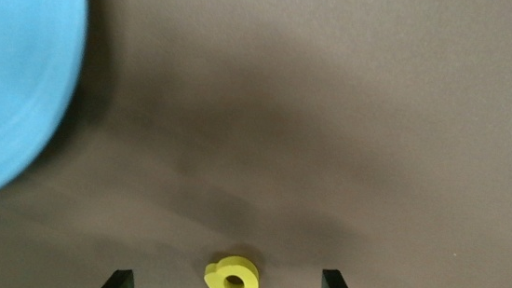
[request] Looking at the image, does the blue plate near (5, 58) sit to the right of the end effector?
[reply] no
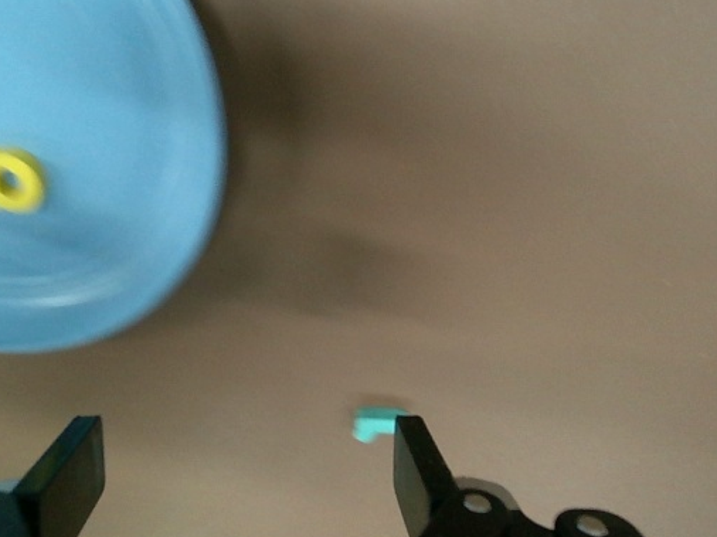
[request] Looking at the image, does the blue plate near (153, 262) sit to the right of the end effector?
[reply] no
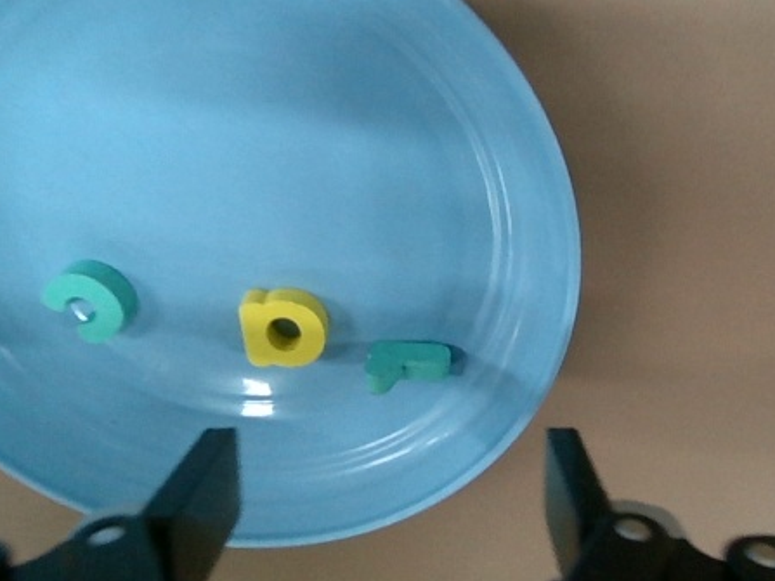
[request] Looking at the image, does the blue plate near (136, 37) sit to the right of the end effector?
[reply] no
